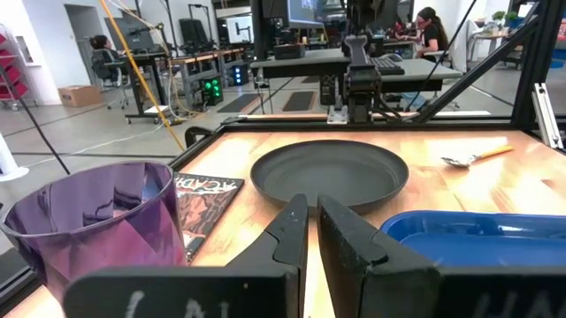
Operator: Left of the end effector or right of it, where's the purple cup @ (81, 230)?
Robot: Left!
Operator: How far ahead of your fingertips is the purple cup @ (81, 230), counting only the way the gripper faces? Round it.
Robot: 3 cm in the pointing direction.
